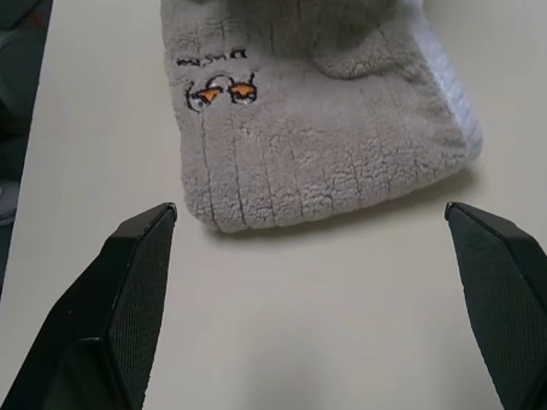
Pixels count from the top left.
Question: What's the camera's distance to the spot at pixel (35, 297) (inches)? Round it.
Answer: 10 inches

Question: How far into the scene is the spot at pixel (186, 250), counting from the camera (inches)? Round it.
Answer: 10 inches

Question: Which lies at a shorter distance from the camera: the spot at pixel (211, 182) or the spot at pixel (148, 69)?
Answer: The spot at pixel (211, 182)

